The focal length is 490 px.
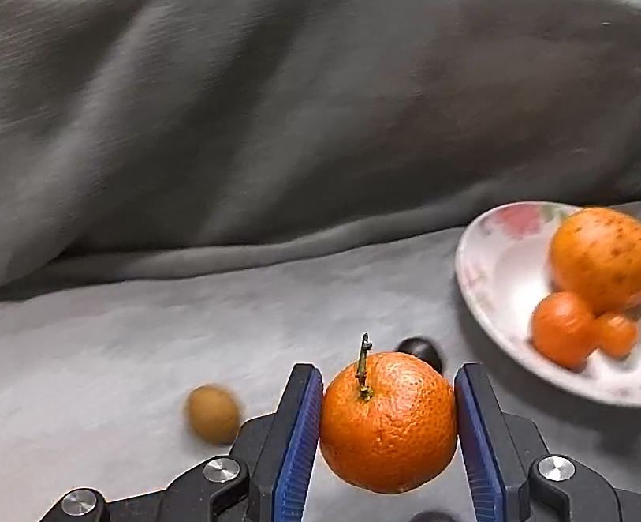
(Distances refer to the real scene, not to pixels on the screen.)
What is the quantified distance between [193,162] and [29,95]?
0.336ft

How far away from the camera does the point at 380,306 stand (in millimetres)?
277

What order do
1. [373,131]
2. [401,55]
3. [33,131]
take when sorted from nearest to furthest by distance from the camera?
[33,131], [401,55], [373,131]

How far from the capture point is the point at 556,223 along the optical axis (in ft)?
1.040

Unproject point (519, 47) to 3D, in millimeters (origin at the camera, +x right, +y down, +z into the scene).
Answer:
(124, -137, 269)

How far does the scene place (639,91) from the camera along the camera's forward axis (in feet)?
1.047

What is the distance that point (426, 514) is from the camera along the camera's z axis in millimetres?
170

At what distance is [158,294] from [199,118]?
10.3cm

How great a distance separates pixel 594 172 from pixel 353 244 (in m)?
0.224

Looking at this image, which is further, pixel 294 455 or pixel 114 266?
pixel 114 266

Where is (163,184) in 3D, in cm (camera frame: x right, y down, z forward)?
(-9.1, -4.3, 26.6)

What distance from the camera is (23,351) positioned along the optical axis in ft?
0.767

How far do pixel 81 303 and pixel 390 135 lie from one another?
0.210 m

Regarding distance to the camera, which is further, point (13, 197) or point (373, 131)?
point (373, 131)

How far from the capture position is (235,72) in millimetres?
235

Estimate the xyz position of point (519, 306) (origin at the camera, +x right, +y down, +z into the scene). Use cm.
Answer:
(11.9, 2.8, 27.3)

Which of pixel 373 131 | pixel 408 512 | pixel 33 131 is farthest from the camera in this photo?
pixel 373 131

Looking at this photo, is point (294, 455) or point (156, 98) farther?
point (156, 98)

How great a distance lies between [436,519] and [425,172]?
0.717 feet

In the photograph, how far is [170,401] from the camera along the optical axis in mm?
222

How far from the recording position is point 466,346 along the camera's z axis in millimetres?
256

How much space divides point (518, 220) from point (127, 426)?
272 millimetres

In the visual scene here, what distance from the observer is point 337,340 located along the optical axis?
258 millimetres
